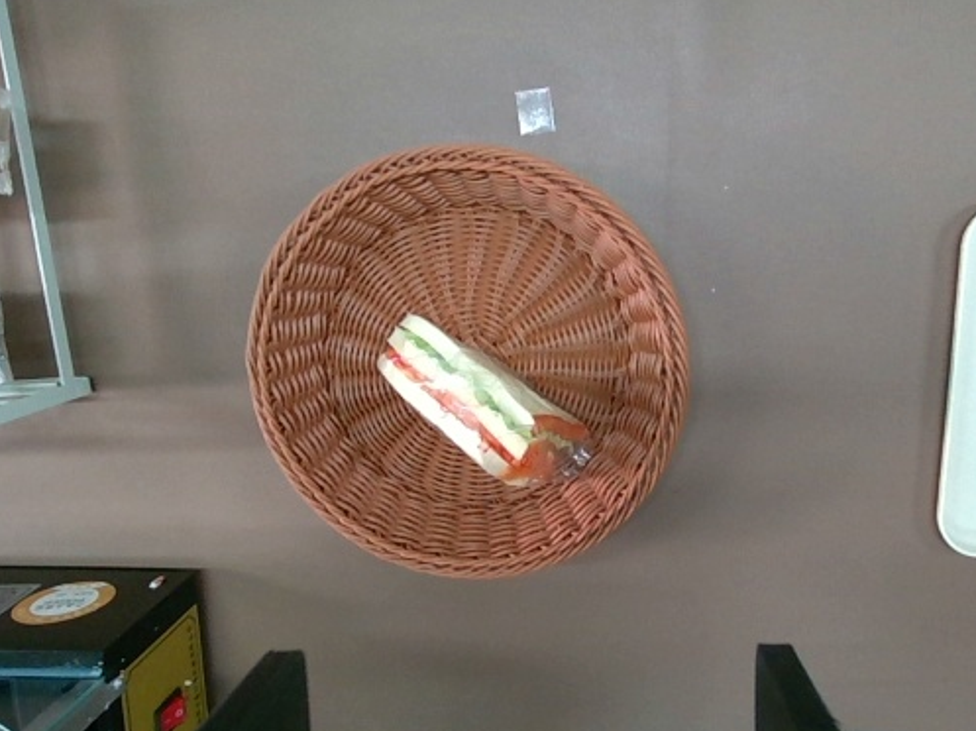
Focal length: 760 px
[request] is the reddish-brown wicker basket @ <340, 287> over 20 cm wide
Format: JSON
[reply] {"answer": true}
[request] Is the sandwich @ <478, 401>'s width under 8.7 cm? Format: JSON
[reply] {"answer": true}
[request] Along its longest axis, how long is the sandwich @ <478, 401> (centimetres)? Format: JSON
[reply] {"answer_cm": 16.4}
